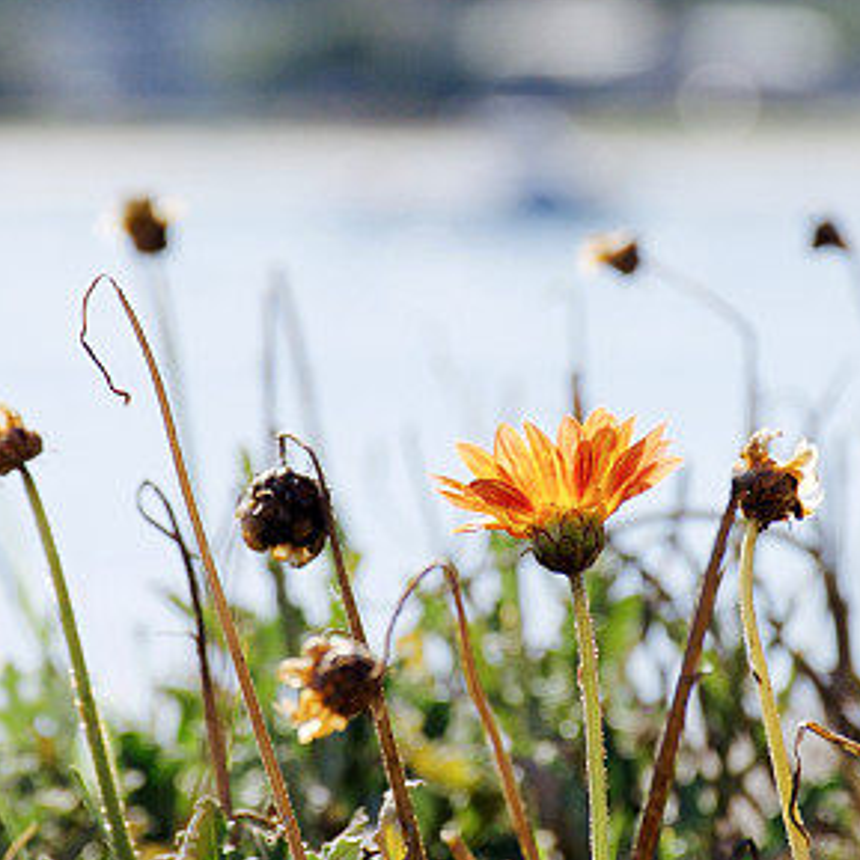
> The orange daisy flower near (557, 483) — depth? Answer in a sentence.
That's 23.4 inches.
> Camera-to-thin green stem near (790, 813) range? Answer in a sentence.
It's 24.0 inches away.
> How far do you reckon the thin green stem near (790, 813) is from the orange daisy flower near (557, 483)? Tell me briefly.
Straight line: 3.3 inches.
